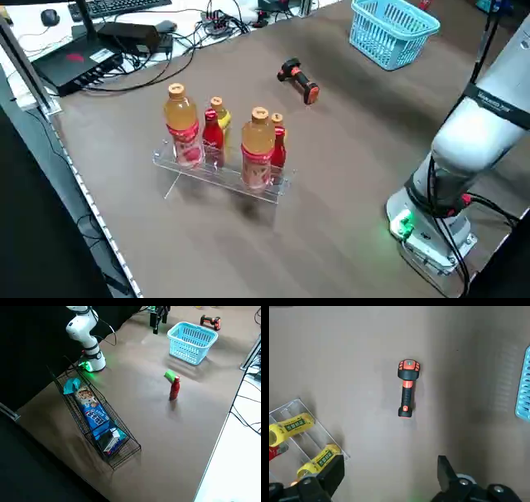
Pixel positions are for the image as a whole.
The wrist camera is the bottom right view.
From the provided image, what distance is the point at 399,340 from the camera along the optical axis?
21.88 inches

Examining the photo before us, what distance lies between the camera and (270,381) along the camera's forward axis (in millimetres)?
605

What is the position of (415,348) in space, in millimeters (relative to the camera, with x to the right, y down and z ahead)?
(53, -202, 558)

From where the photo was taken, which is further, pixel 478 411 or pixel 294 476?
pixel 294 476

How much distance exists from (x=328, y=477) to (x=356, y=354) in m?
0.53

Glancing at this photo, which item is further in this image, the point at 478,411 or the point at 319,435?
the point at 319,435

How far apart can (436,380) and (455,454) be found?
0.975ft

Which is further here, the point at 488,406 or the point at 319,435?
the point at 319,435

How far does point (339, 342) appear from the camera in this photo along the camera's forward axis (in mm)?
567

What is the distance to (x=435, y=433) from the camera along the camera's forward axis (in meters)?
0.61

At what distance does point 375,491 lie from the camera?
0.67 meters

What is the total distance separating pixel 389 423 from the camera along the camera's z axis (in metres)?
0.61

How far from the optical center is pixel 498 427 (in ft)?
1.94

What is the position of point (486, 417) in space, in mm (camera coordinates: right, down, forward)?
(322, 41, 587)

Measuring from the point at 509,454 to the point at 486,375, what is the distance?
1.062 ft

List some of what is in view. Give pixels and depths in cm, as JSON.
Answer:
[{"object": "barcode scanner", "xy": [406, 387], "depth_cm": 50.9}]

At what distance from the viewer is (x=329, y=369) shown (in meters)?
0.59

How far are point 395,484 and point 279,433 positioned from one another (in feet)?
1.51
